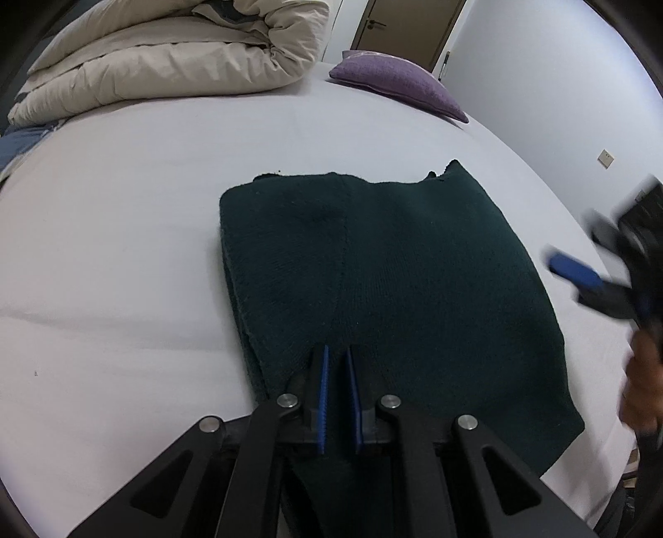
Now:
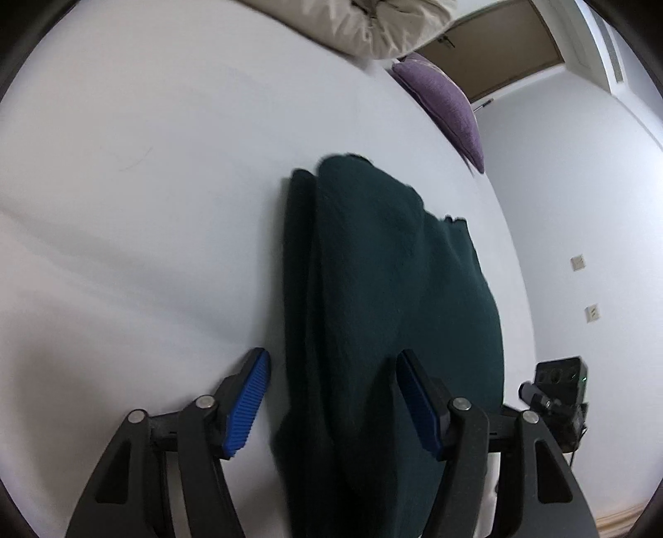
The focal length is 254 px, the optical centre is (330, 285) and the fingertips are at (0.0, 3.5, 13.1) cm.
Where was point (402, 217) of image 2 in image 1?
[323, 208]
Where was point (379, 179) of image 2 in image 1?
[285, 185]
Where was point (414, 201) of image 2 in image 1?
[339, 185]
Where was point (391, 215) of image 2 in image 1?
[307, 212]
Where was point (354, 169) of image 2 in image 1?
[251, 192]
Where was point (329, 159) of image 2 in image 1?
[224, 194]
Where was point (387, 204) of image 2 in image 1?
[299, 204]
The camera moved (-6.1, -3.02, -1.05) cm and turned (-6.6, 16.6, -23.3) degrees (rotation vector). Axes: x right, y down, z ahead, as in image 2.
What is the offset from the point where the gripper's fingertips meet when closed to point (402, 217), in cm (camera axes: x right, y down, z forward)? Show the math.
Same point in image 1: (323, 208)
Lens distortion: small
Corrected for the turn = (323, 208) rotated by (6.6, -16.6, 23.3) degrees = (287, 161)
Parallax in x = 287 - 402 = -115 px
Pixels from centre = 287 - 330 = -43 px
Depth = (focal length · move right - pixels from centre · move ahead) / parallax = (254 · (-6.1) - (-43) · (-1.05)) / (-115) = (-1549.4 - 45.15) / (-115) = -1594.55 / (-115) = 13.9 cm
Right of the camera ≈ 4.2 cm
Down from the camera ≈ -3.9 cm
From the fingertips = (right, down, depth) - fingertips = (4.2, -3.9, 13.9) - (0.0, 3.5, 13.1) = (4.2, -7.4, 0.8) cm
Between the fingers? no
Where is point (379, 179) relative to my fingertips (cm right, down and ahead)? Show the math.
Same point in image 1: (285, 185)
Lens distortion: small
Corrected for the turn = (285, 185) rotated by (6.6, -16.6, 23.3) degrees = (258, 114)
Parallax in x = 258 - 379 = -121 px
Pixels from centre = 258 - 330 = -72 px
Depth = (focal length · move right - pixels from centre · move ahead) / parallax = (254 · (-6.1) - (-72) · (-1.05)) / (-121) = (-1549.4 - 75.6) / (-121) = -1625 / (-121) = 13.4 cm
Right of the camera ≈ 2.8 cm
Down from the camera ≈ -6.1 cm
From the fingertips = (right, down, depth) - fingertips = (2.8, -6.1, 13.4) - (0.0, 3.5, 13.1) = (2.8, -9.6, 0.3) cm
Between the fingers? no
